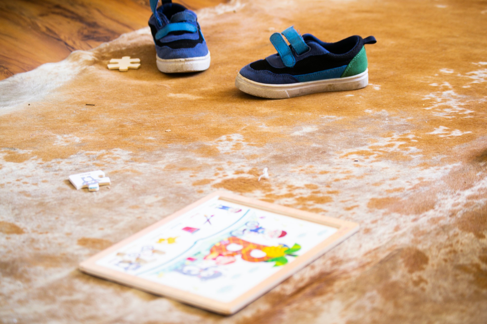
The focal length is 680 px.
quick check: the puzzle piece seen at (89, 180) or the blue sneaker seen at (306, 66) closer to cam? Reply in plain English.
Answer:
Looks like the puzzle piece.
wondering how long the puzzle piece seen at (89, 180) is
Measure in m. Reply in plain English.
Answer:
That's around 0.04 m.
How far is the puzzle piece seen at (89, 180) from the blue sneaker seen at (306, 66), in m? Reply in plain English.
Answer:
Just about 0.35 m.
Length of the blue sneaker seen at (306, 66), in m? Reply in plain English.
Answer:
I'd guess 0.17 m.
